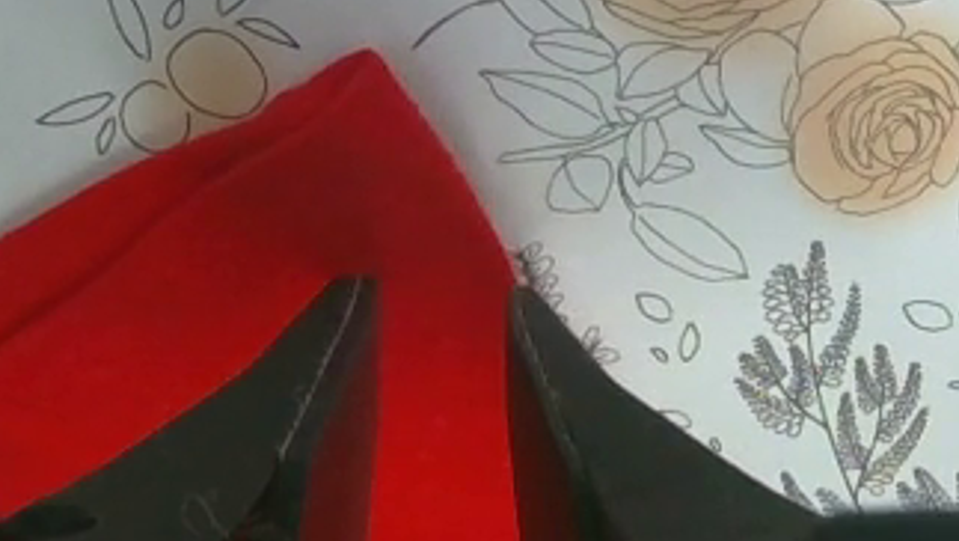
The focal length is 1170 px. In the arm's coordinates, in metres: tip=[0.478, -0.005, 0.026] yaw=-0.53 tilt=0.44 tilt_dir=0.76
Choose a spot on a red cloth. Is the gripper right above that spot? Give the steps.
Red cloth: pixel (114, 310)
Where the gripper would land: (424, 272)
Error right in the picture: about -0.042 m
Error up in the picture: about -0.004 m
Picture right, in the arm's axes = (cos(yaw), sin(yaw)) = (cos(-0.53), sin(-0.53)) = (0.863, -0.506)
Picture up, in the arm's axes = (-sin(yaw), cos(yaw)) = (0.506, 0.863)
Move = error right * picture right + error up * picture up = -0.042 * (0.863, -0.506) + (-0.004) * (0.506, 0.863) = (-0.038, 0.018) m
Goal = tip + move = (0.478, -0.005) + (-0.038, 0.018) = (0.440, 0.013) m
Distance to move = sqrt((-0.038)^2 + 0.018^2) = 0.042 m
Lined up (within 0.02 m)? 0.042 >= 0.02, so no
